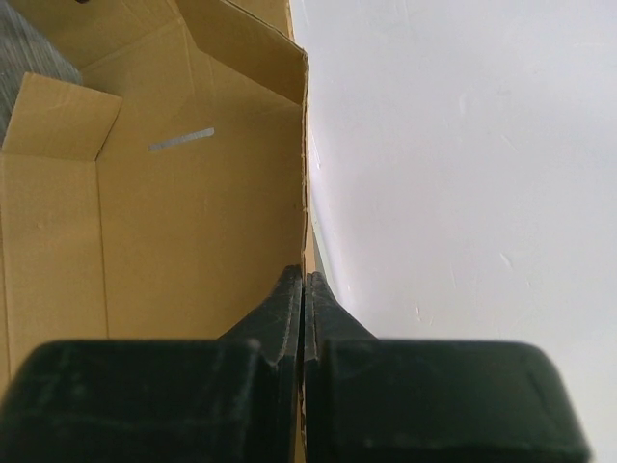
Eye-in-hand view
[INFO] point (489, 337) depth estimate: 447 millimeters
[INFO] point (262, 42) depth estimate: 174 millimeters
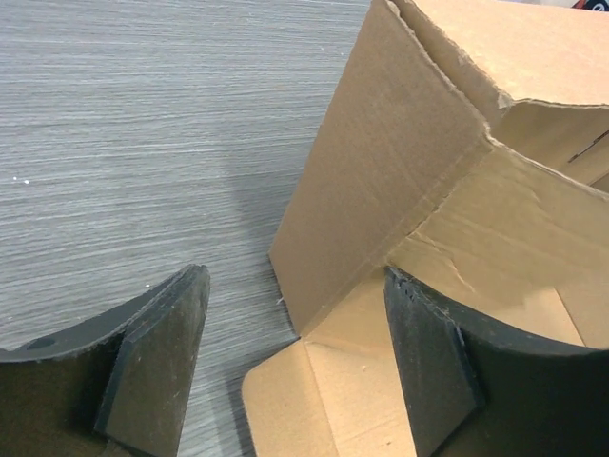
[INFO] point (206, 232) depth estimate: 251 millimeters
[INFO] point (353, 292) depth estimate: 169 millimeters
